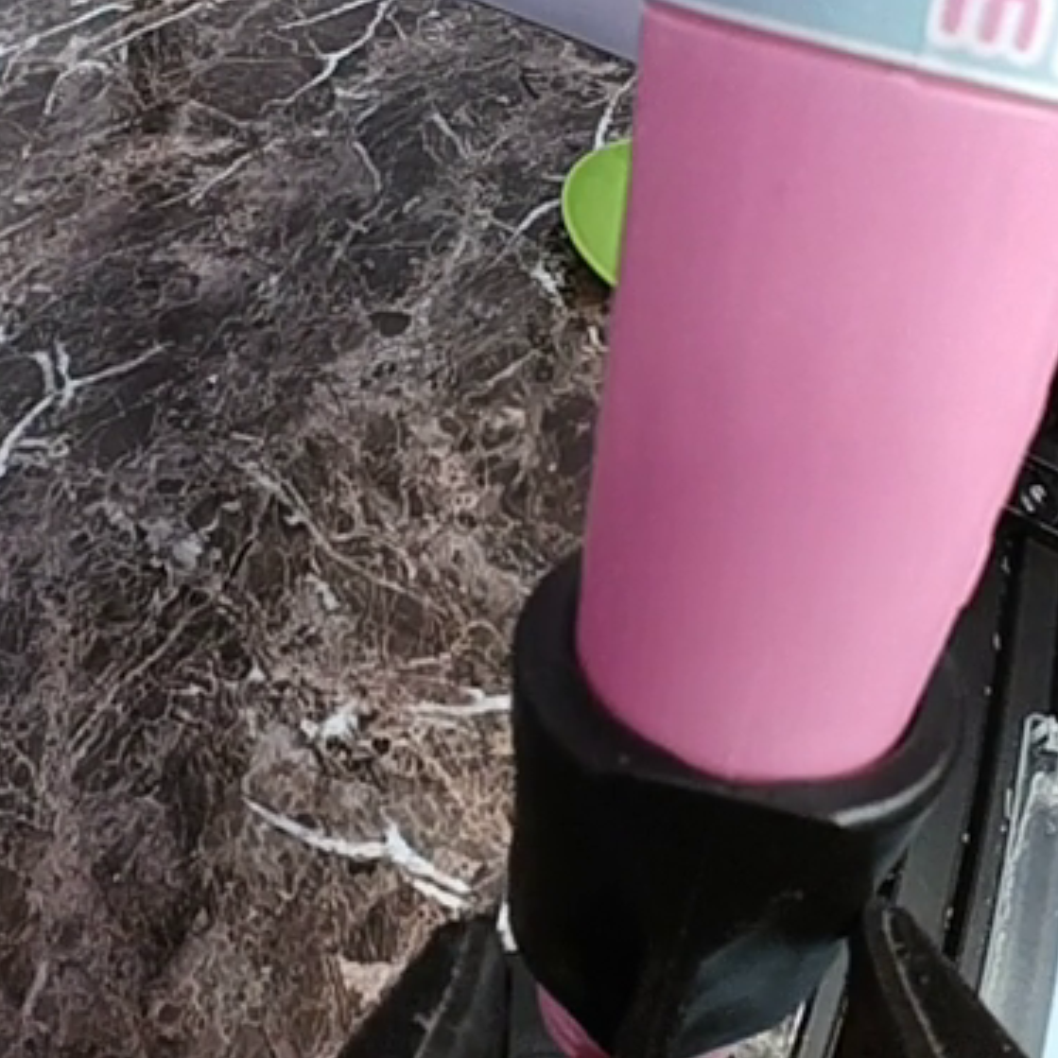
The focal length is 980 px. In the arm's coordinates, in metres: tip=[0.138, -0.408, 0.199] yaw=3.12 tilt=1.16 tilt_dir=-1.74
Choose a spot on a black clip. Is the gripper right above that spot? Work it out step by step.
Black clip: pixel (721, 795)
Where the gripper would land: (676, 959)
Offset right in the picture ≈ -0.007 m, ignoring height (the point only appears right of the landing spot because of the viewpoint)
Offset up in the picture ≈ 0.007 m
Picture right, in the arm's axes = (cos(yaw), sin(yaw)) = (cos(3.12), sin(3.12)) = (-1.000, 0.022)
Picture up, in the arm's axes = (-sin(yaw), cos(yaw)) = (-0.022, -1.000)
Move = offset right × picture right + offset up × picture up = -0.007 × (-1.000, 0.022) + 0.007 × (-0.022, -1.000) = (0.007, -0.007) m
Goal = tip + move = (0.138, -0.408) + (0.007, -0.007) = (0.145, -0.415) m
Distance to move = √(0.007² + (-0.007)²) = 0.010 m
Lined up (within 0.02 m)? 0.010 < 0.02, so yes
